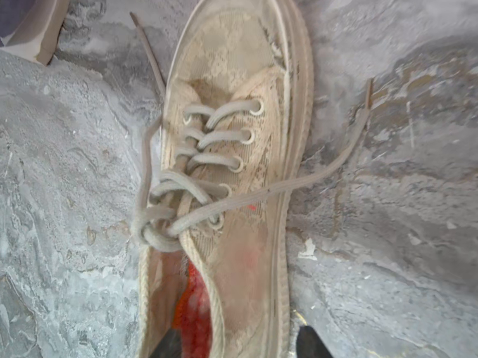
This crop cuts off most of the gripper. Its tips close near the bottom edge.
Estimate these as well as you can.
How far does the hand have to reach forward to get level with the insole near (x=195, y=328)? Answer in a sentence. -> The insole near (x=195, y=328) lies ahead of the gripper tips, along the gripper axis, by 33 millimeters.
Is my end effector aligned on the insole near (x=195, y=328) inside 17 millimeters? True or false? -> False.
